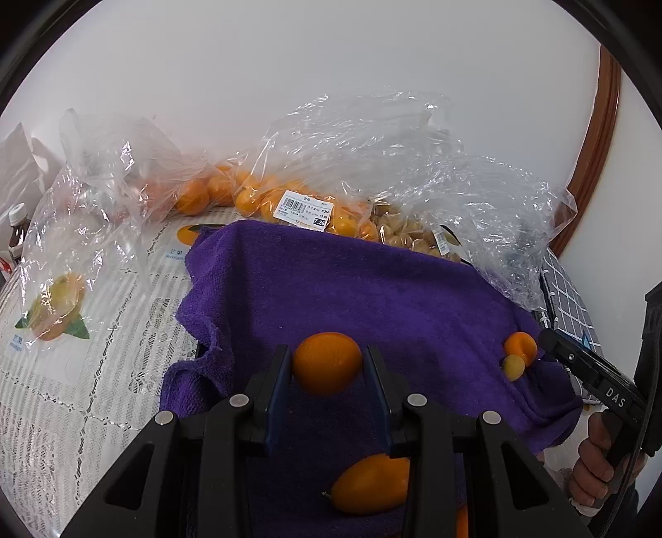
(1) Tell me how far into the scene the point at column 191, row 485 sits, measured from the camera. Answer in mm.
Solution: 52 millimetres
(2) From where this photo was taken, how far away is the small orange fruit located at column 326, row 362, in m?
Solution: 0.111 metres
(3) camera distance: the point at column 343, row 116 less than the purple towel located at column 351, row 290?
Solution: No
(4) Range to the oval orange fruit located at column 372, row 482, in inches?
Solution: 3.4 inches
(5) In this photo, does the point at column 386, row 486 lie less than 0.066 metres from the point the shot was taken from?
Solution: No
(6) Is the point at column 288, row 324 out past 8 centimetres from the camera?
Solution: Yes
